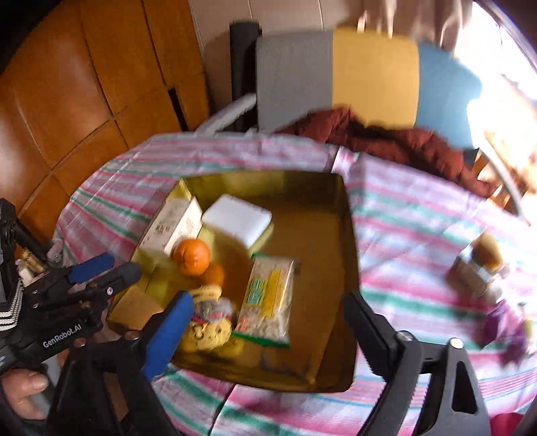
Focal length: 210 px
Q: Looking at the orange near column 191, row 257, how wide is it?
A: Approximately 4.7 centimetres
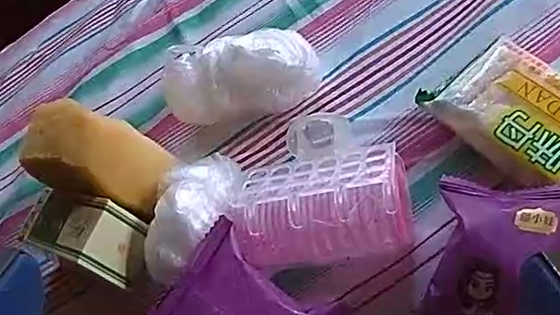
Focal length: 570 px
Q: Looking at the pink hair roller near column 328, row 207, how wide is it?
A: Approximately 6.7 centimetres
